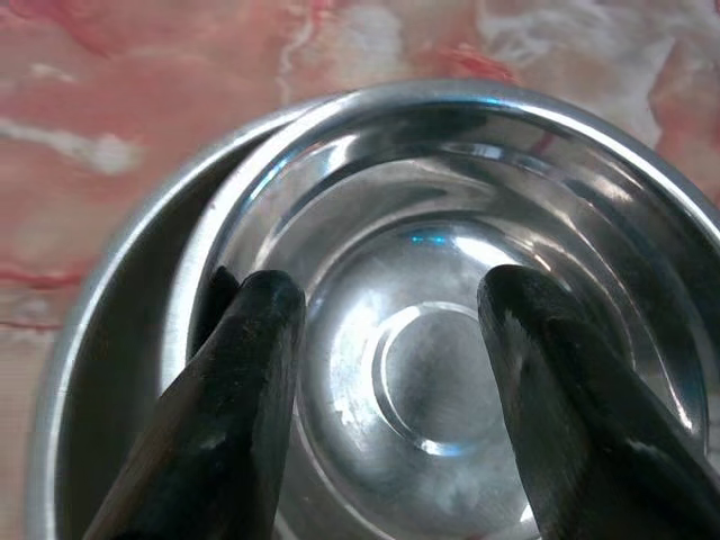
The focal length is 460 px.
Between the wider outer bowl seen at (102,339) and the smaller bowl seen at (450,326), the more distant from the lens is the smaller bowl.
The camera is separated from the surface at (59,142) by 16.0 centimeters.
